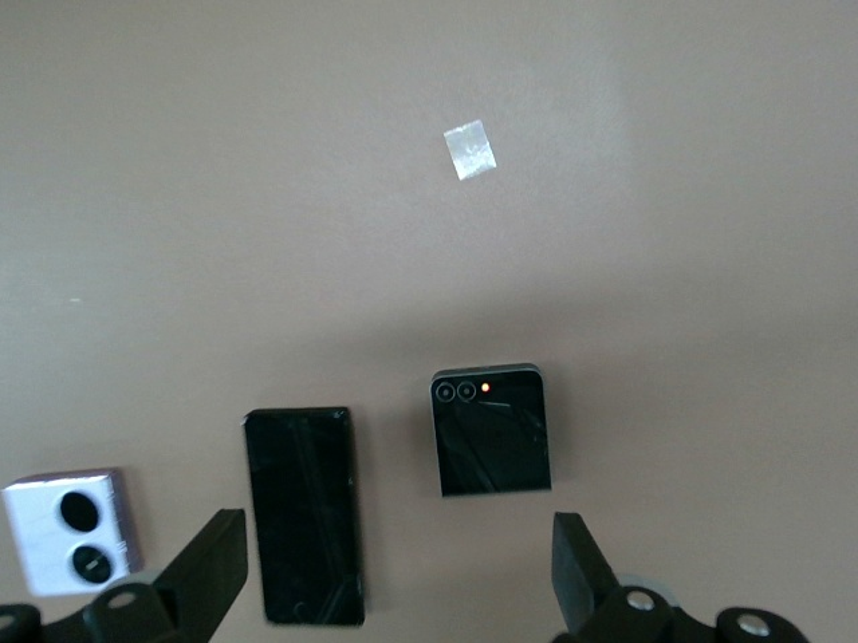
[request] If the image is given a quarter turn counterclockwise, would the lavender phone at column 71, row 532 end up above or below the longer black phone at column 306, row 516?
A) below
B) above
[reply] A)
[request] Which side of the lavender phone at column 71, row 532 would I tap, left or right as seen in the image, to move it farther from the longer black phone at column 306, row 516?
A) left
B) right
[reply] B)
